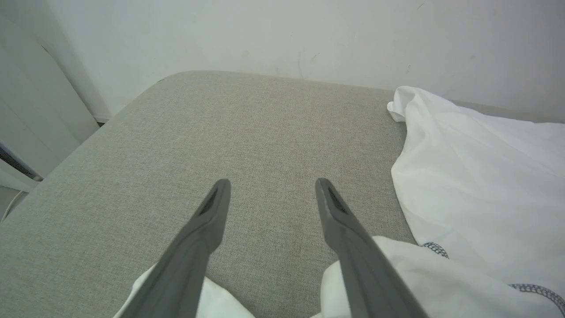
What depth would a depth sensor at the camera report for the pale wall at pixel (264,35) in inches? 20.6 in
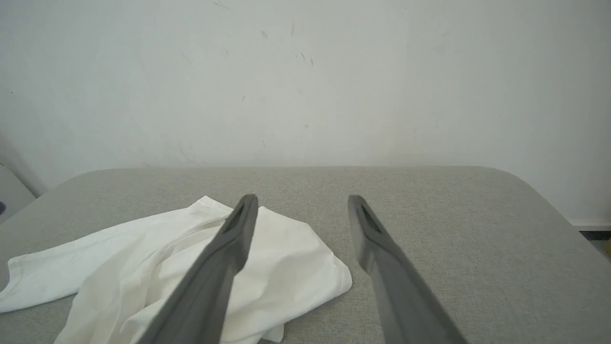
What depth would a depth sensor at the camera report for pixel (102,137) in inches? 28.3 in
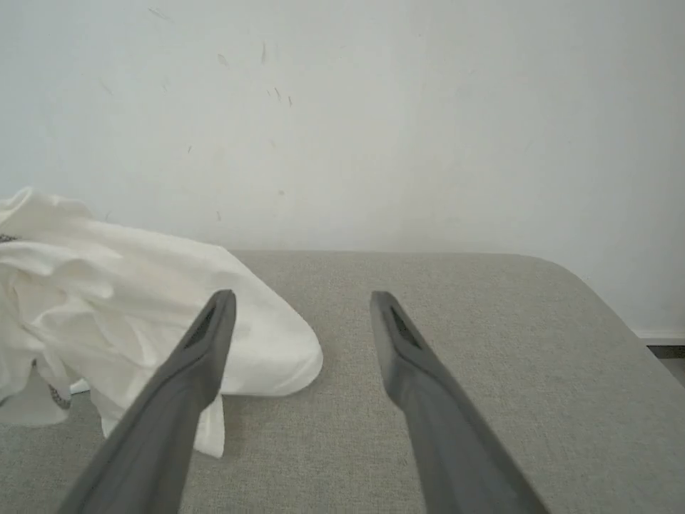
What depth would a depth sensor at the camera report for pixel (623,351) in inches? 15.3 in
